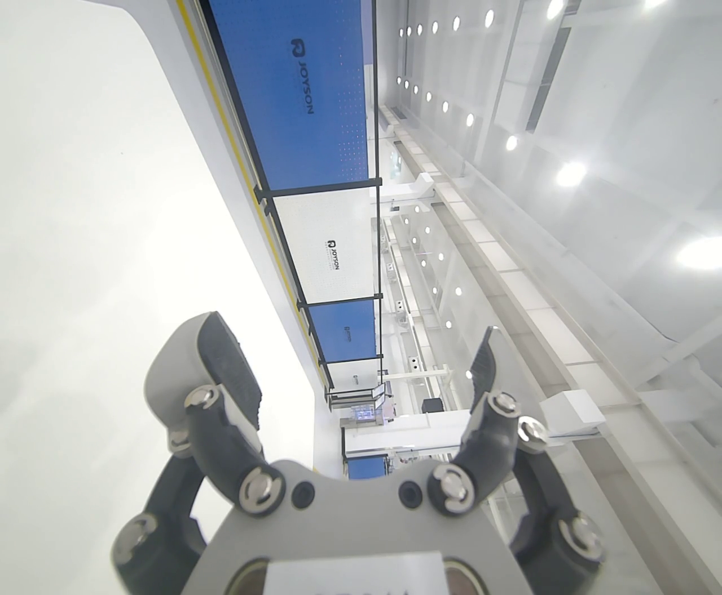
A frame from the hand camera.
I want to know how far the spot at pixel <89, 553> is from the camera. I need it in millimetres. 179 mm
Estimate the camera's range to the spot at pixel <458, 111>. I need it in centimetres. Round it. 517 cm
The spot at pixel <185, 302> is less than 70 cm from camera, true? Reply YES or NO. YES
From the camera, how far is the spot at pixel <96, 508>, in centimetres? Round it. 19 cm
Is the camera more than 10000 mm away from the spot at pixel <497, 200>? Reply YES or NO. NO
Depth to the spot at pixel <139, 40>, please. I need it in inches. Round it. 11 in
